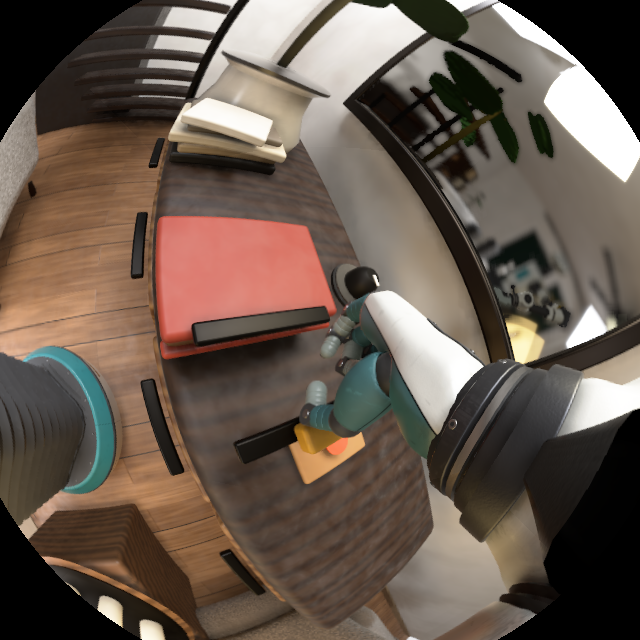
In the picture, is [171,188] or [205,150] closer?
[171,188]

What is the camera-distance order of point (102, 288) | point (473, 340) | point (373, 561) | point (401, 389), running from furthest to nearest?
point (102, 288), point (473, 340), point (373, 561), point (401, 389)

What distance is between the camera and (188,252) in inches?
7.74

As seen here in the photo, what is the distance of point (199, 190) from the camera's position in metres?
0.331

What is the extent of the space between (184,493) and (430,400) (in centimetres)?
112.6

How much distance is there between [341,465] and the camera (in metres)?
0.325

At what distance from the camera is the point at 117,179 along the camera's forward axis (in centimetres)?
78.7

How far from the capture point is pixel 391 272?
0.682m

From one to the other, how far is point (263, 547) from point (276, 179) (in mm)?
745

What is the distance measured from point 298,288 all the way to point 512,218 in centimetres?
51.9

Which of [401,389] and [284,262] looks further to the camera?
[284,262]

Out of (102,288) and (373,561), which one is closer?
(373,561)

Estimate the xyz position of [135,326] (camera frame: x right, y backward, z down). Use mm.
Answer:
(-839, -757, 30)

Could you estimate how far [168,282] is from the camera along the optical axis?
6.93 inches

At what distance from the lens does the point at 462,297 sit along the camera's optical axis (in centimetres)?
51.5

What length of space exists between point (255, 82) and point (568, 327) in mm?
882

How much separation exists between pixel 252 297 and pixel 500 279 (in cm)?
52.9

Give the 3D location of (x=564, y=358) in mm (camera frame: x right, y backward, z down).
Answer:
(556, -271, 88)

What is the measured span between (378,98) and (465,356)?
944mm

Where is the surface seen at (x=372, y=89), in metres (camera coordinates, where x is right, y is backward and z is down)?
(0.202, -0.496, -0.887)

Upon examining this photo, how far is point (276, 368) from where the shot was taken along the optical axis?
0.322m

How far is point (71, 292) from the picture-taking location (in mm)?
558

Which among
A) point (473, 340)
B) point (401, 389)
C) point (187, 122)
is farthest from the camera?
point (473, 340)
